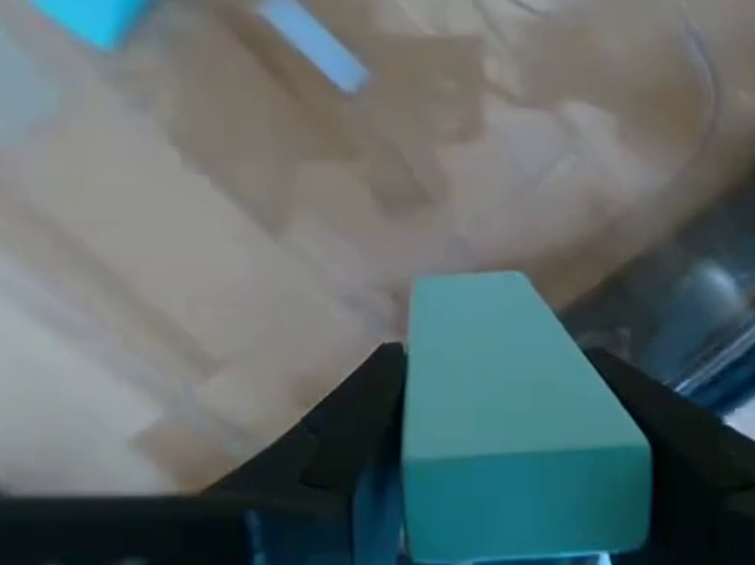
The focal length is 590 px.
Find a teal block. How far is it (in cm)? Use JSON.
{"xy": [526, 449], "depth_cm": 6.8}
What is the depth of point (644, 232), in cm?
20.4
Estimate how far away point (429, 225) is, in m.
0.192
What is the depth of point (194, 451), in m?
0.208
